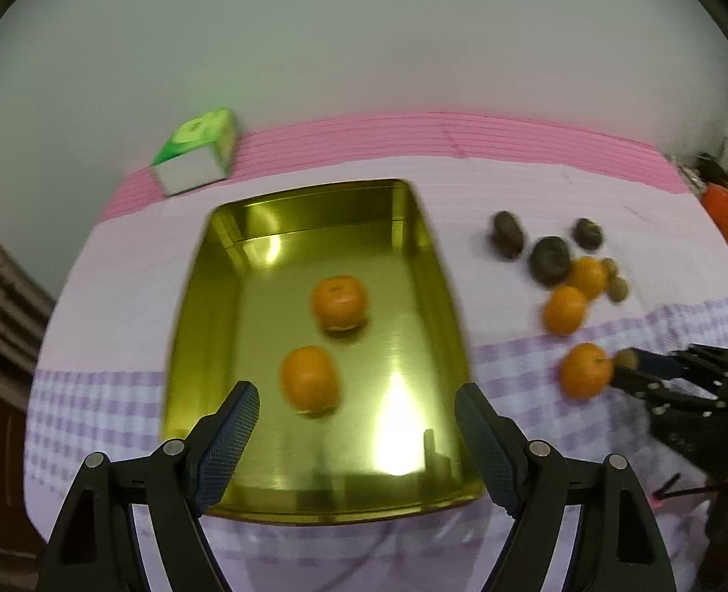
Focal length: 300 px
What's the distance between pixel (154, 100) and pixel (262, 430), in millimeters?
Approximately 502 millimeters
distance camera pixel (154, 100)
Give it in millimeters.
Approximately 322 millimeters
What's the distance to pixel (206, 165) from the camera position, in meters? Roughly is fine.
Approximately 0.32 meters
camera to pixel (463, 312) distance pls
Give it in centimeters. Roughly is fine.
Approximately 22 centimeters
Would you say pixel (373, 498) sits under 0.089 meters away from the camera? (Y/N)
N
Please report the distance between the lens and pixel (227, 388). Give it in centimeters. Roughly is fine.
Approximately 19 centimeters
